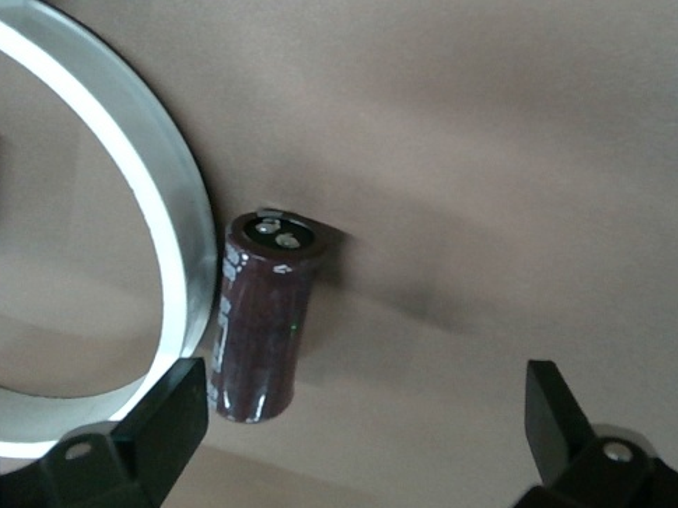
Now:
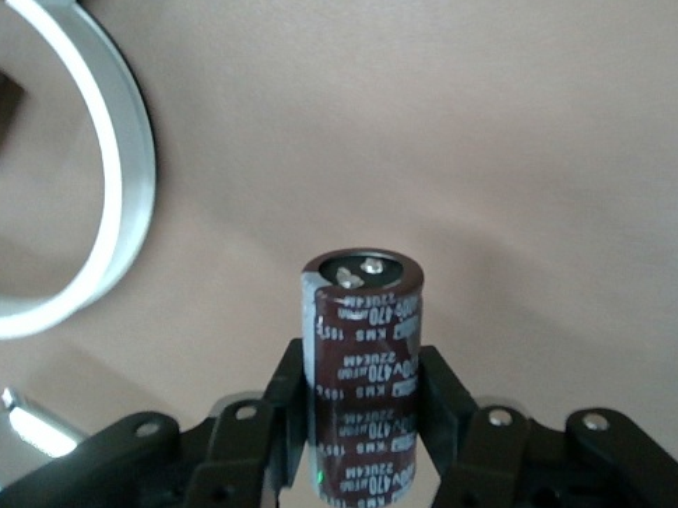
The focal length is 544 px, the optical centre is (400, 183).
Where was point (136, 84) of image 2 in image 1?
[141, 86]
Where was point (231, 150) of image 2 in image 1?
[292, 141]
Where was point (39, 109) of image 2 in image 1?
[23, 153]
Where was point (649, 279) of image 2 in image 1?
out of view
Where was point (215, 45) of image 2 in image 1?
[237, 4]
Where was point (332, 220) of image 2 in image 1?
[448, 199]
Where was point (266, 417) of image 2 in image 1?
on the gripper
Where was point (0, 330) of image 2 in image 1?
hidden
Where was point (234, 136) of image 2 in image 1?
[291, 122]
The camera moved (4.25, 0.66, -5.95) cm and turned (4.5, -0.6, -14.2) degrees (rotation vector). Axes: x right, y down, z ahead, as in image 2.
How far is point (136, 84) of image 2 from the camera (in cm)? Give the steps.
Same point in image 1: (141, 86)
Lens distortion: small
Without the rotation = (141, 86) rotated by (-4.5, 0.6, 14.2) degrees = (178, 71)
Disparity in x = 178 - 136 = 42 px
Pixels from centre = 178 - 400 = -222 px
Depth = (focal length · move right - pixels from centre · move ahead) / disparity = (544 · 4.25 - (-222) · (-5.95)) / 42 = (2312 - 1320.9) / 42 = 991.1 / 42 = 23.6 cm
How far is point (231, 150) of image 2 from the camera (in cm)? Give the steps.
Same point in image 1: (292, 141)
Lens distortion: small
Without the rotation = (292, 141) rotated by (-4.5, 0.6, 14.2) degrees = (307, 159)
Disparity in x = 307 - 231 = 76 px
Pixels from centre = 307 - 400 = -93 px
Depth = (focal length · move right - pixels from centre · move ahead) / disparity = (544 · 4.25 - (-93) · (-5.95)) / 76 = (2312 - 553.35) / 76 = 1758.65 / 76 = 23.1 cm
